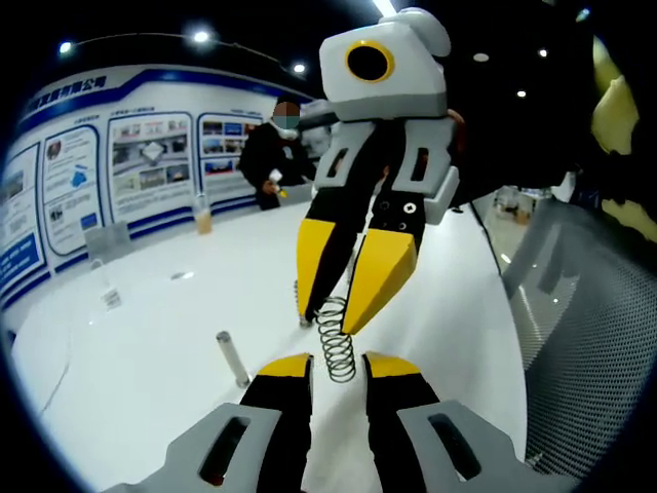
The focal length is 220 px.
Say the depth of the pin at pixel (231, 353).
The pin at pixel (231, 353) is at a depth of 0.143 m.

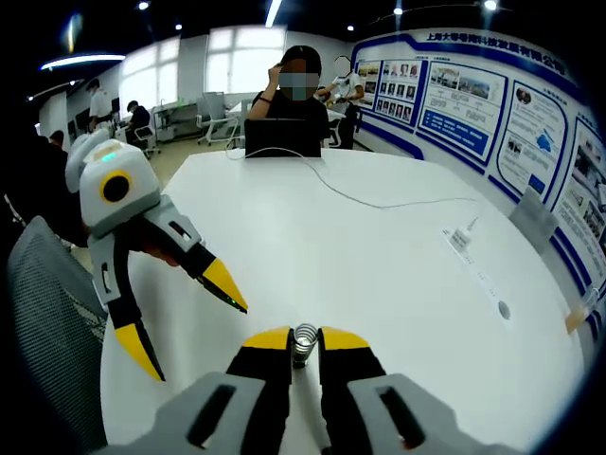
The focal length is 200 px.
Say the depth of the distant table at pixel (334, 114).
The distant table at pixel (334, 114) is at a depth of 1.835 m.

